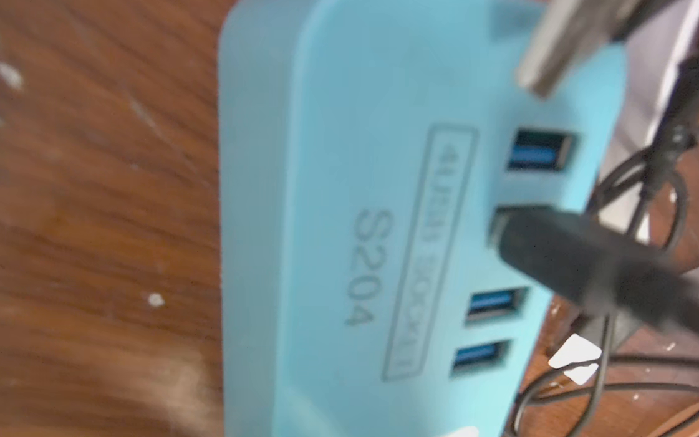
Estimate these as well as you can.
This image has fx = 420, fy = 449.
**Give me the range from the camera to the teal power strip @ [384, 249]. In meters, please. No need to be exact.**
0.06

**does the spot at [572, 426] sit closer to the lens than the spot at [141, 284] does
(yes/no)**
No.

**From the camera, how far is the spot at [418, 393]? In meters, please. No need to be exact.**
0.07

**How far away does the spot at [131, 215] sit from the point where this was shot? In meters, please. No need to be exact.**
0.07

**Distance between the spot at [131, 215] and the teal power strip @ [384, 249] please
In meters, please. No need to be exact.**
0.04

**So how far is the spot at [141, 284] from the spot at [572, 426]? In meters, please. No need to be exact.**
0.19

